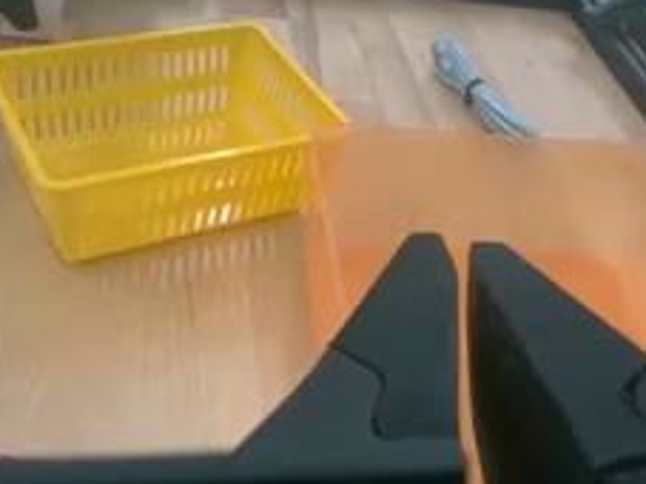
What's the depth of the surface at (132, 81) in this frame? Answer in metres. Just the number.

0.50

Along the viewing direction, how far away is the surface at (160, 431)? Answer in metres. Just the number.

0.37

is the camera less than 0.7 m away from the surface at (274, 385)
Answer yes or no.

yes

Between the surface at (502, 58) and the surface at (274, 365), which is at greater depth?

surface at (502, 58)

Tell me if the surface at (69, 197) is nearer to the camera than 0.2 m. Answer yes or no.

no

